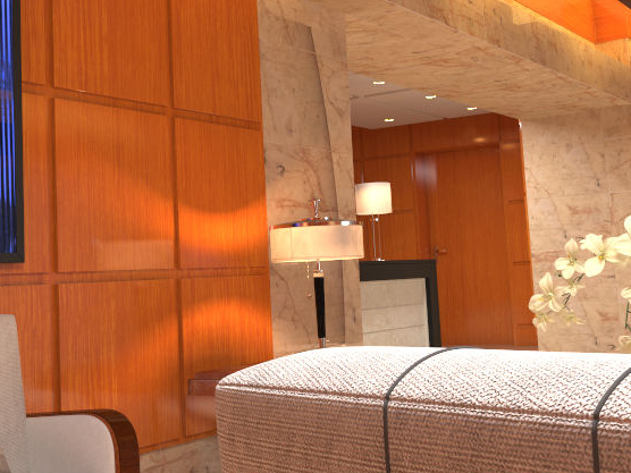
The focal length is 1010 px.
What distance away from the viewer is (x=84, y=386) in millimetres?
4347

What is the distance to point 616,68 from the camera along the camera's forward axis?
10685 mm

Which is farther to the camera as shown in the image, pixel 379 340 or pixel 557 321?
pixel 557 321

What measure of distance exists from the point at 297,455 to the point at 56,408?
148 inches

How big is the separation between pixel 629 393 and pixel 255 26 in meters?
5.29

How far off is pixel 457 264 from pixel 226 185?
30.0ft

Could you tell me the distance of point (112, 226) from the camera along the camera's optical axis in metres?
4.54

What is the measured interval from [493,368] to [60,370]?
153 inches

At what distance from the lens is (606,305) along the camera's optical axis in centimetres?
1129

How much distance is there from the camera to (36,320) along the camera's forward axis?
4.14 meters

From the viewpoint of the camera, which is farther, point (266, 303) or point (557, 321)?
point (557, 321)

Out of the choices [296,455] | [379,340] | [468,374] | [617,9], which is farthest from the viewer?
[617,9]

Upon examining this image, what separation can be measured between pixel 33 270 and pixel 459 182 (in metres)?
10.5

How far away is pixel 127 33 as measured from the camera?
4.69 metres

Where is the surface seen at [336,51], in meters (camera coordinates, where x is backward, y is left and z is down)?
(-6.43, -0.14, -1.19)

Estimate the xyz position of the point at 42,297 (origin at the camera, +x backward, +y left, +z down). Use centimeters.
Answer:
(-417, 113, 25)

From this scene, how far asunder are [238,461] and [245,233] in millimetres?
4690

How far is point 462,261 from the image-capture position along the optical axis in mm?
14030

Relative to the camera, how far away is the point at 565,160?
454 inches

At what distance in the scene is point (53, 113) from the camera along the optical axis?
4.28m

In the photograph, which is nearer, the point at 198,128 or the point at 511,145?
the point at 198,128

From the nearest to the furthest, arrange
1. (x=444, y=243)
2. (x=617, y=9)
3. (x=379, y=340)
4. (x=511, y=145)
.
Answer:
(x=379, y=340) < (x=617, y=9) < (x=511, y=145) < (x=444, y=243)

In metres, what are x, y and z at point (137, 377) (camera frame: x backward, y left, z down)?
(-4.63, 0.81, 0.64)
